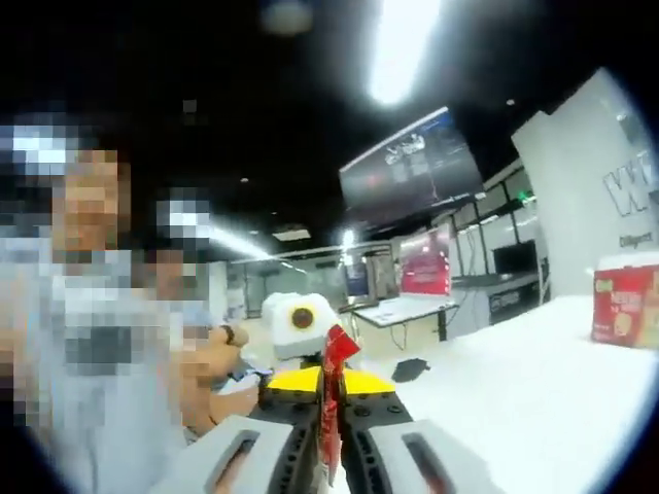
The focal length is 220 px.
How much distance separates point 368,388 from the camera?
0.084 meters

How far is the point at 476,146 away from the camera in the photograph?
2.168 metres

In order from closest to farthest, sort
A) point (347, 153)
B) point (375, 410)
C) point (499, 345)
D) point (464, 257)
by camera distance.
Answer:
point (375, 410) < point (499, 345) < point (347, 153) < point (464, 257)

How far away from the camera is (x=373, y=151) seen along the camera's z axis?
31.59 inches

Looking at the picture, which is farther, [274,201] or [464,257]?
[464,257]

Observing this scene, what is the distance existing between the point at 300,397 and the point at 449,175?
0.708m

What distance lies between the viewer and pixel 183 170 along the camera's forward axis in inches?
87.34

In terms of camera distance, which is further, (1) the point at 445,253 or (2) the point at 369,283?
(2) the point at 369,283

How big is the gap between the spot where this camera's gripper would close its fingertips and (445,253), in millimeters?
603

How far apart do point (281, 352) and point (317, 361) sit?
0.040 m

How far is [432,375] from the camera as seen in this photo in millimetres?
408

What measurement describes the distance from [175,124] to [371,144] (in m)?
2.288

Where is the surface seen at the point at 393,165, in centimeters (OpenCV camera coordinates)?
(23.7, -38.1, 73.2)

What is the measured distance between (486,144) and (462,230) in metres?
2.564

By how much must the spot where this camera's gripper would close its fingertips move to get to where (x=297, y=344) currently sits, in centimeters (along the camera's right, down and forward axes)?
(-4.5, 2.3, 7.9)

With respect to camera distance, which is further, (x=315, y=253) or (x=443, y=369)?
(x=315, y=253)

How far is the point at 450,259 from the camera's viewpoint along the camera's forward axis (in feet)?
1.950

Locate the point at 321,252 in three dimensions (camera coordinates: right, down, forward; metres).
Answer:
(-0.214, -0.322, 5.179)

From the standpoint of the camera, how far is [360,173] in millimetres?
874

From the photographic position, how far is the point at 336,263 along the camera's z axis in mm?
5170

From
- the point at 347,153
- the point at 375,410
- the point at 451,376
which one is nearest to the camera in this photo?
the point at 375,410

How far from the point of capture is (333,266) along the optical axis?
16.916ft

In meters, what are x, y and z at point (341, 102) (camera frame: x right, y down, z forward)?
(0.102, -1.585, 1.661)

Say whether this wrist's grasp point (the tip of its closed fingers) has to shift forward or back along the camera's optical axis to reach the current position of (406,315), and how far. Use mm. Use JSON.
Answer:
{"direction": "forward", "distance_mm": 453}

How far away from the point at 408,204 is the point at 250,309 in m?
4.930

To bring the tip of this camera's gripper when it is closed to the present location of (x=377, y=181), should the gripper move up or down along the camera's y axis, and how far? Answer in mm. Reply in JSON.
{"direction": "up", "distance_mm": 393}

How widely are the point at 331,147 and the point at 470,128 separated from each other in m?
1.793
